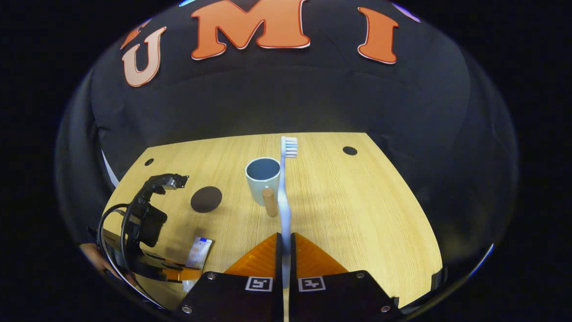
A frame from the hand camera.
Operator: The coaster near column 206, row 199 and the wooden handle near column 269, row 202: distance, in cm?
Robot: 20.3
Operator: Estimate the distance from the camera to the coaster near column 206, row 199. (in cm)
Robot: 36.6
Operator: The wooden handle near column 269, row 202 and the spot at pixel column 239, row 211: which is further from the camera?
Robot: spot at pixel column 239, row 211
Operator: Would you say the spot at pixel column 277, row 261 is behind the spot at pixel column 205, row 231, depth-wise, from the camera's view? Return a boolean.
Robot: false
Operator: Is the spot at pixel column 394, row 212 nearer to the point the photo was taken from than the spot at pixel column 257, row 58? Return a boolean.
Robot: true
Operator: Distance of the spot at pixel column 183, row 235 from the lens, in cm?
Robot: 27.2
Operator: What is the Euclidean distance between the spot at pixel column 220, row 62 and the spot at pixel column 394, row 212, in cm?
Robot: 69.4
